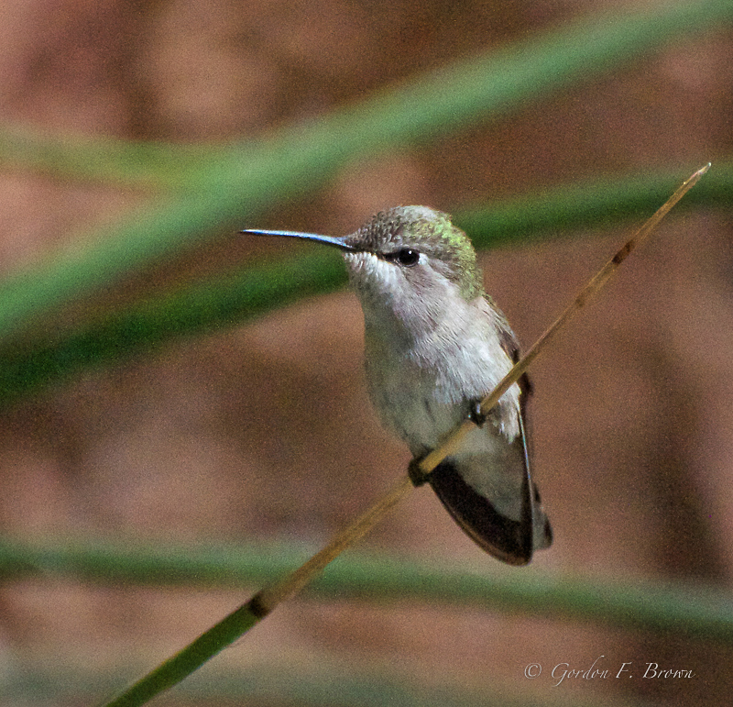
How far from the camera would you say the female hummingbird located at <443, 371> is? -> ~21.6 centimetres
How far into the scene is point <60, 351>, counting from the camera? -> ~20.2 centimetres
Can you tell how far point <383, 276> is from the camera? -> ~18.7 centimetres
